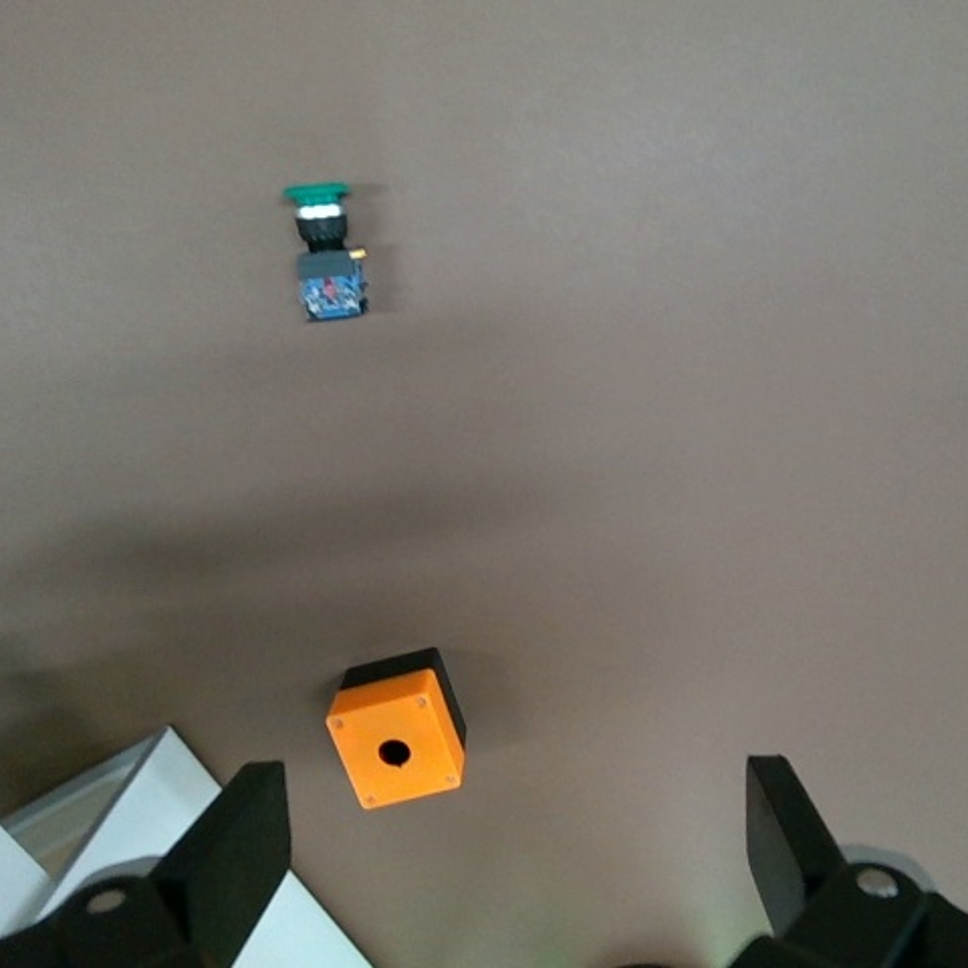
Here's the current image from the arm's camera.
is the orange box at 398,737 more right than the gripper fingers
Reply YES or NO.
NO.

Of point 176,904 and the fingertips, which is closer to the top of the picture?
The fingertips.

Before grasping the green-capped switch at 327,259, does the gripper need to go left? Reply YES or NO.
YES.

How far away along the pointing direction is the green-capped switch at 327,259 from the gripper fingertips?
12.7 inches.

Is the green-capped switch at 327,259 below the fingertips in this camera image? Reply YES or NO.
NO.

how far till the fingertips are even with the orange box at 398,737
13.7 inches.

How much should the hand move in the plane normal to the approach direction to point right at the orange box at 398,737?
4.0 inches left, then 5.9 inches down.

